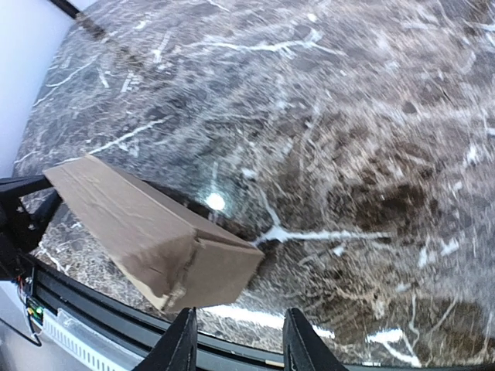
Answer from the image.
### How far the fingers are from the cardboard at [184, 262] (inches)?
2.3 in.

